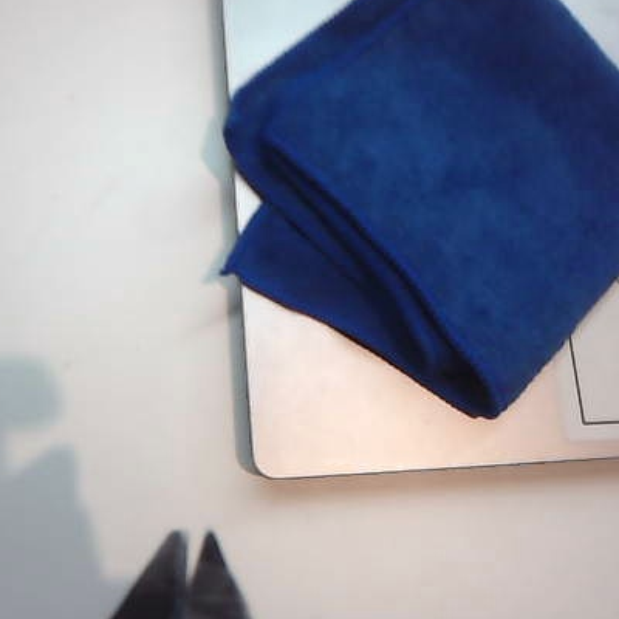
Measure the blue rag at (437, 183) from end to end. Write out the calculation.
True size ≈ 16.8 cm
Edges: (308, 313), (587, 34)
Size in the image = √((587 - 308)² + (313 - 34)²) = 395 px
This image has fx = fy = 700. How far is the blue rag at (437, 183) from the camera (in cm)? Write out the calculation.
Distance = focal length × true size / size in the image = 700 × 16.8 / 395 = 29.8 cm
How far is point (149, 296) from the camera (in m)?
0.314
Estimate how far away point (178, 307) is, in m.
0.314
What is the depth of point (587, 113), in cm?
30.3
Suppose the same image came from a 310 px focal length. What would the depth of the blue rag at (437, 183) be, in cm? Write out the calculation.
Distance = focal length × true size / size in the image = 310 × 16.8 / 395 = 13.2 cm
